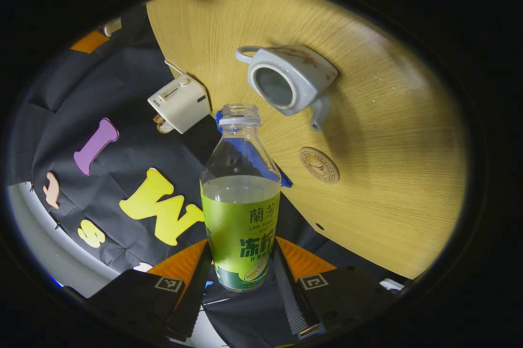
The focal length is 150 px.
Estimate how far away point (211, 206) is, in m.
0.098
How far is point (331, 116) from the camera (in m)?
0.166
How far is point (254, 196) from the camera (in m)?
0.091
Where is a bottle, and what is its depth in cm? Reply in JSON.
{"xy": [240, 178], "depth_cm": 9.2}
